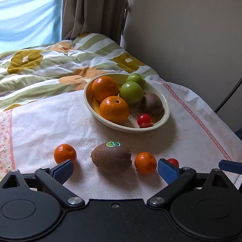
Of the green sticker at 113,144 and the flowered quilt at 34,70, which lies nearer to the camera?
The green sticker.
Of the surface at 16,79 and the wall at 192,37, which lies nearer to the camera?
The surface at 16,79.
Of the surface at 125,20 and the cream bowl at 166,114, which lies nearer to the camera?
The cream bowl at 166,114.
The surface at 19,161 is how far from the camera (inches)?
Roughly 7.4 inches.
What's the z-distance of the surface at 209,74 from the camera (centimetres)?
Roughly 72.5 centimetres.
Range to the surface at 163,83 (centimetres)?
Roughly 44.9 centimetres.
